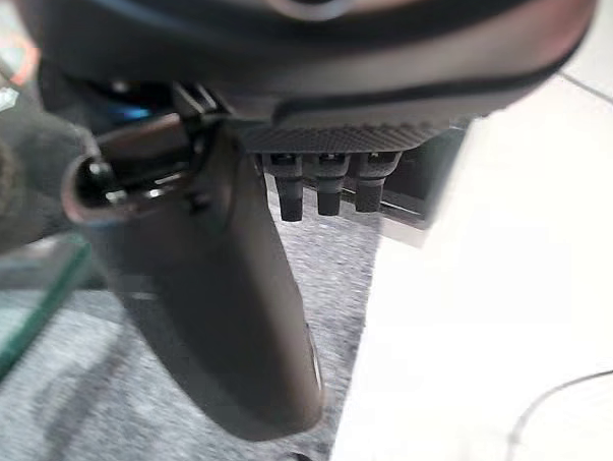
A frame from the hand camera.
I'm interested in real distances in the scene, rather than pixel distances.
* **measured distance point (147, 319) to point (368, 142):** 6.5 cm
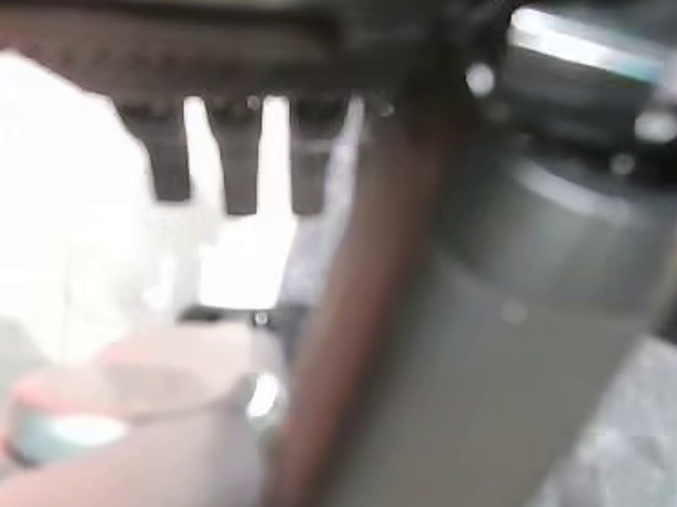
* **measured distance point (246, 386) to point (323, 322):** 14.9 cm
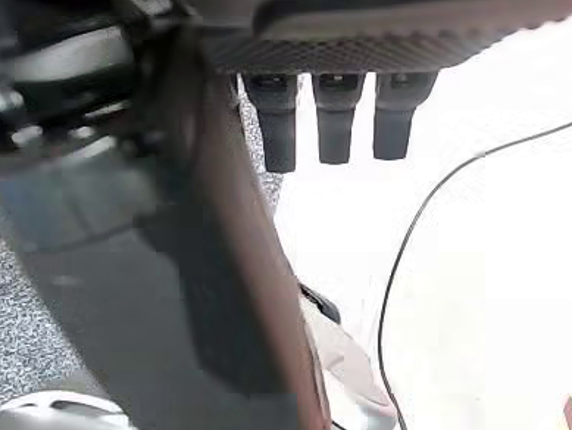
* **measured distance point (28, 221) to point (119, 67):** 2.2 cm
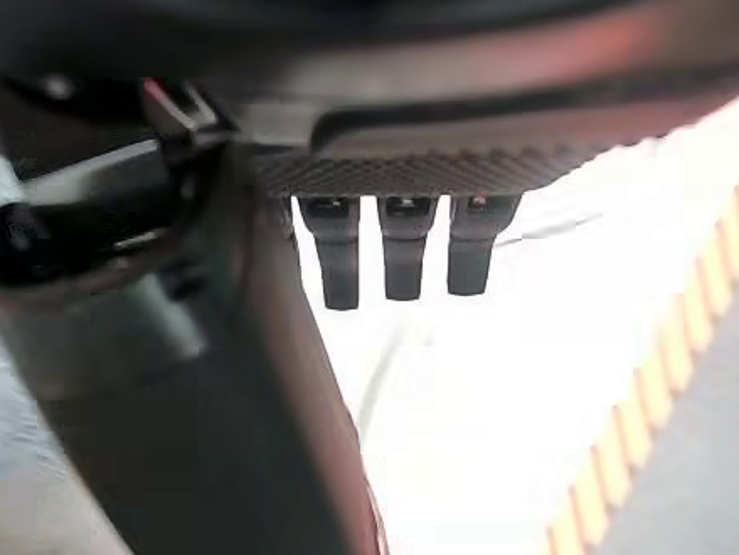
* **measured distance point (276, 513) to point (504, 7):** 6.4 cm
